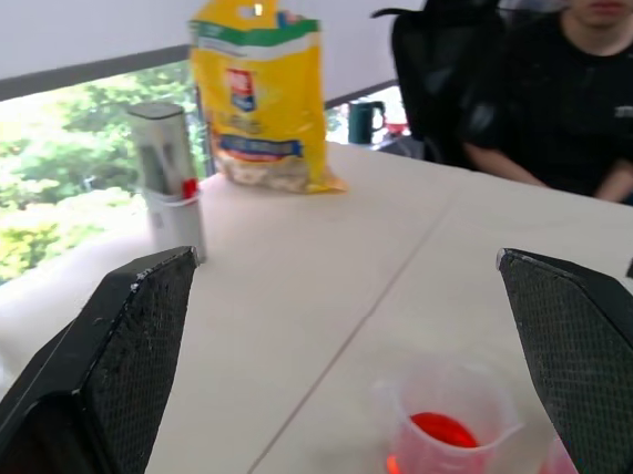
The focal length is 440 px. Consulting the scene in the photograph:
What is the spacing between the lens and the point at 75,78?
2.183 feet

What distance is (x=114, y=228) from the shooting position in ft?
1.977

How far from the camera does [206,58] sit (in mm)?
630

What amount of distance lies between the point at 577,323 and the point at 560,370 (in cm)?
1.1

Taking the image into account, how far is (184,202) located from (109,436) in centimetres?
44.3

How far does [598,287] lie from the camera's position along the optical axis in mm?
74

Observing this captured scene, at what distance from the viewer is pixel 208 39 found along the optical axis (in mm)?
622

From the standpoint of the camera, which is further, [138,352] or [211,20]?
[211,20]

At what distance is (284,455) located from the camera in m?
0.334

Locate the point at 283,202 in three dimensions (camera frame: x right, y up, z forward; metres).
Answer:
(-0.053, 0.054, 0.677)

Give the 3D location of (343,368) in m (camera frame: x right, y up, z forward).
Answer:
(0.024, -0.122, 0.407)

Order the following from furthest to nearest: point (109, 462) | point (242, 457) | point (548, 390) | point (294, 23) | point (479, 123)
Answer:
point (479, 123) > point (294, 23) > point (242, 457) > point (548, 390) > point (109, 462)

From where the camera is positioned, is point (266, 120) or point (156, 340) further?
point (266, 120)

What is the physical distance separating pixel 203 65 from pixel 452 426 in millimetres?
575

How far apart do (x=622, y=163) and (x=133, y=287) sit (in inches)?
46.60

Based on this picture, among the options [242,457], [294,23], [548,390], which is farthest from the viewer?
[294,23]

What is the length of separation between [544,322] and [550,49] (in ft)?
3.554

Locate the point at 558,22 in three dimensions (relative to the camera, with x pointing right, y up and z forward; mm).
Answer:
(529, 471, 955)

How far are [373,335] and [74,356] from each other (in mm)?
403

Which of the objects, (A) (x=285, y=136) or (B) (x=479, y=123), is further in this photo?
(B) (x=479, y=123)

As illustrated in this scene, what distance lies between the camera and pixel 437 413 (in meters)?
0.321

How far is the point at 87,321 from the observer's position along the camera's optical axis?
6.6cm

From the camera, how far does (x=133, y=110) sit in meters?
0.456
